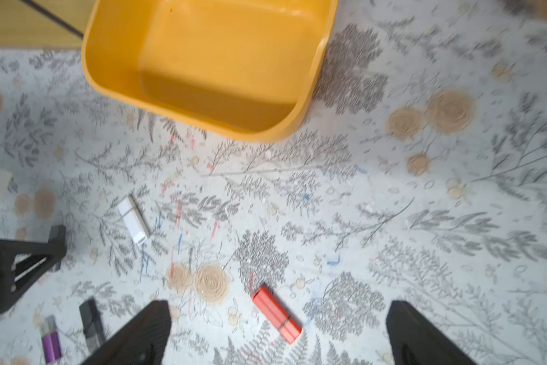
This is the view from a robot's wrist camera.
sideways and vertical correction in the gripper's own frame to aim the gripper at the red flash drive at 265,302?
0.014 meters left / 0.129 meters down
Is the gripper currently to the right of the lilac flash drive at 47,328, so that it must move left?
yes
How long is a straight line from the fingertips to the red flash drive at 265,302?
0.165 meters
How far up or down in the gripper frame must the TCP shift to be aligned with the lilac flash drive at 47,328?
0.215 meters down
